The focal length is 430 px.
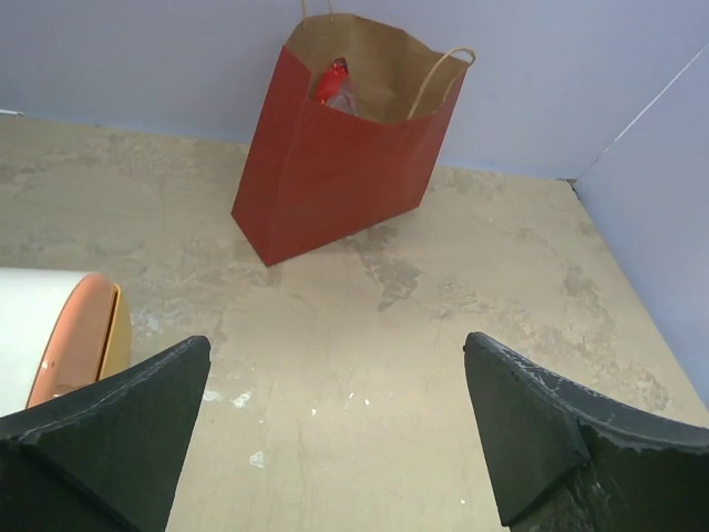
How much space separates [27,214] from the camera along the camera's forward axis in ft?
1.807

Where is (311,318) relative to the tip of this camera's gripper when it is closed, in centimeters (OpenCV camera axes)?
(-5.8, 4.2, 44.8)

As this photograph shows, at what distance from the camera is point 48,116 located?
2.158 ft

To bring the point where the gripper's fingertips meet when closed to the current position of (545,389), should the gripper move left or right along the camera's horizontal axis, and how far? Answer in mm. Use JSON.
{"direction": "right", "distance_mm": 48}

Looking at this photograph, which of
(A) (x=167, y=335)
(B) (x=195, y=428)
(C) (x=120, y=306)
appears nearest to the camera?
(C) (x=120, y=306)

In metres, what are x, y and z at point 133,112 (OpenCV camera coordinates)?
(-0.362, -0.251, 0.681)

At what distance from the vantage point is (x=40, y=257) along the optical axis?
52.4 centimetres

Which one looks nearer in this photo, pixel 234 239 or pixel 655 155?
pixel 234 239

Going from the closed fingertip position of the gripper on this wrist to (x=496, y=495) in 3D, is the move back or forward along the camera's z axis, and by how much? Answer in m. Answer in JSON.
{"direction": "back", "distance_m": 0.030}

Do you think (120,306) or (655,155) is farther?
(655,155)

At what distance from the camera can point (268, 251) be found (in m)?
0.593

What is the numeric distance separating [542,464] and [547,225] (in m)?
0.894

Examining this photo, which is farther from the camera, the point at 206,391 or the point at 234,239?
the point at 234,239

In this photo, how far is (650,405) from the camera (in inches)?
27.81

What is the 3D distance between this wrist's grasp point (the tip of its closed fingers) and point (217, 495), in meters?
0.388

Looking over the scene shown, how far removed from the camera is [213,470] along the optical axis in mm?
455

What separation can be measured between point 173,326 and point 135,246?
0.428 feet

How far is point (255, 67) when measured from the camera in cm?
66.3

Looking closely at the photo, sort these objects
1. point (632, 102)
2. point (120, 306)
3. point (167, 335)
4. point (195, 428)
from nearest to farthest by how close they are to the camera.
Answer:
point (120, 306) < point (195, 428) < point (167, 335) < point (632, 102)

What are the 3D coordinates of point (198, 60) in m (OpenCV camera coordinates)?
(-0.240, -0.312, 0.636)

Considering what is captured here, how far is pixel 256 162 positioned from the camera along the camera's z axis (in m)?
0.552

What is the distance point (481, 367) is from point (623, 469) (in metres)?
0.069

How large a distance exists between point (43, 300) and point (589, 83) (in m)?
0.928

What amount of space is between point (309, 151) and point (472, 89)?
1.467ft

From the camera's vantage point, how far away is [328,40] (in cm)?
62.9

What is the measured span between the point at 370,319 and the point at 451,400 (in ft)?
0.520

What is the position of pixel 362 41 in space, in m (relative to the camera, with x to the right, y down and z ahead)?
(0.004, -0.346, 0.648)
